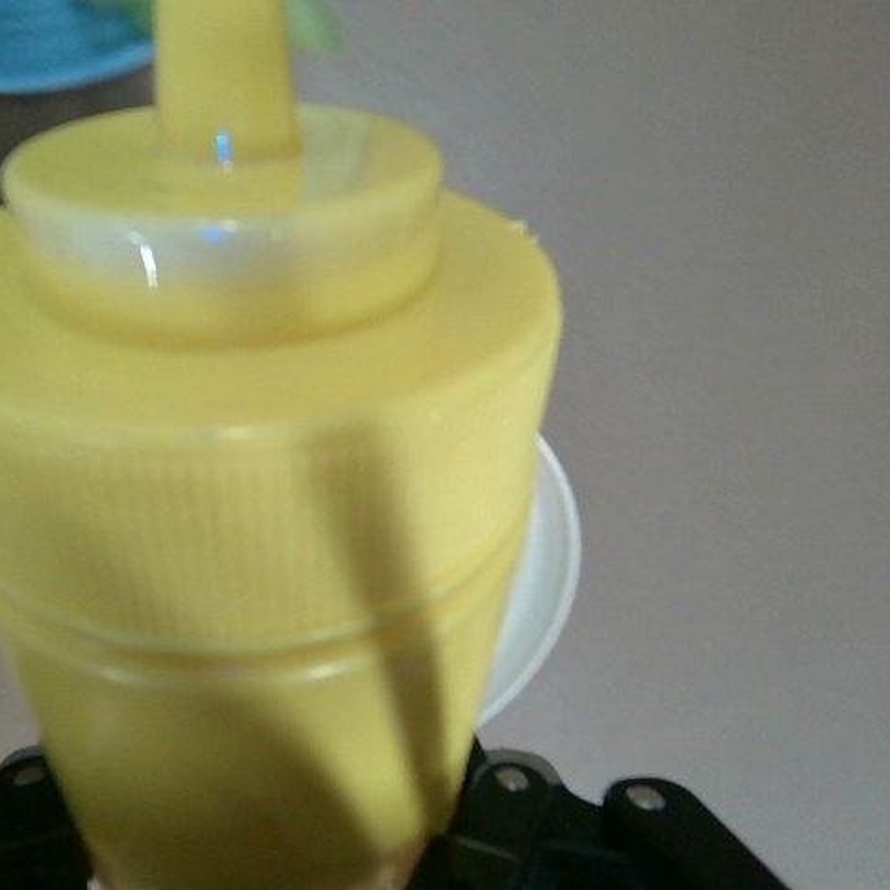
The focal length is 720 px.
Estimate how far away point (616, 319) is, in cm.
28.5
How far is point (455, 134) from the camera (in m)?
0.24
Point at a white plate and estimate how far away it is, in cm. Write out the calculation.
Position in the image: (542, 592)
Opposite edges: (513, 581), (573, 593)
Apparent size = √((573 − 513)² + (593 − 581)²) = 61 px
True size ≈ 2.7 cm
Depth = focal length × true size ÷ apparent size = 720 × 2.7 ÷ 61 = 31.9 cm
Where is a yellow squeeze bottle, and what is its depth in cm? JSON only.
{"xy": [223, 384], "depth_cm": 9.9}
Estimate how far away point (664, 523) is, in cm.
33.2
